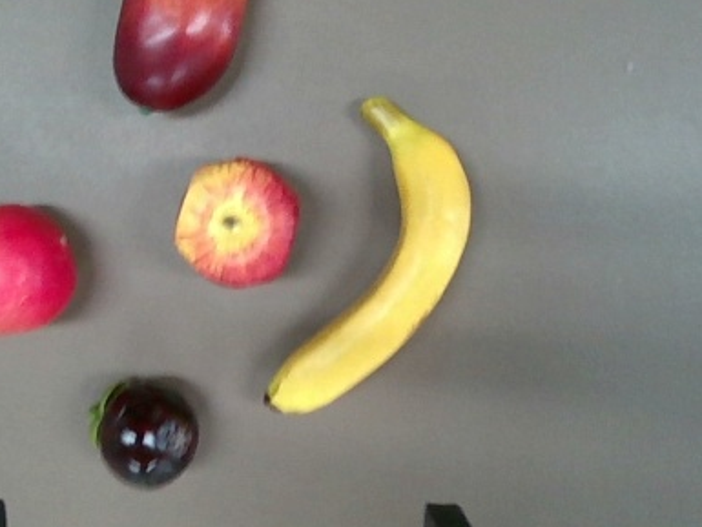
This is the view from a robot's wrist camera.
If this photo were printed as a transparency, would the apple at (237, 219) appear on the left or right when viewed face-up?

Left.

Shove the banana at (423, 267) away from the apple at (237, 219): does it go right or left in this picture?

Right.

